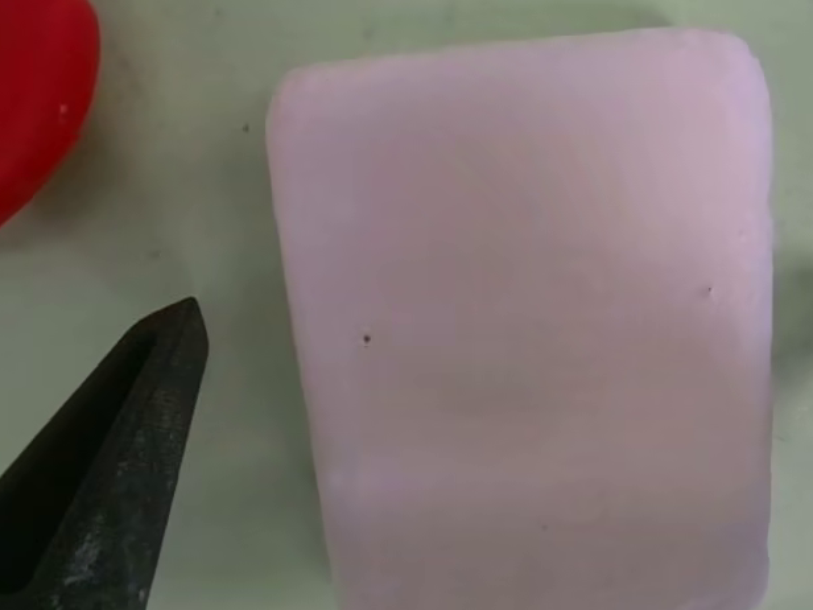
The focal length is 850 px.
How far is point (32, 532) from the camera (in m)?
0.08
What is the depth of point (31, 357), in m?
0.13
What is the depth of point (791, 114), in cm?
12.3
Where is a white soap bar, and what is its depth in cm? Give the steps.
Pixel: (523, 215)
Edges: (302, 383), (769, 339)
Apparent size = sqrt((769 - 302)^2 + (383 - 339)^2) = 469 px
Physical size: about 5.7 cm
Distance from the camera = focal length * physical size / apparent size = 850 * 5.7 / 469 = 10.3 cm
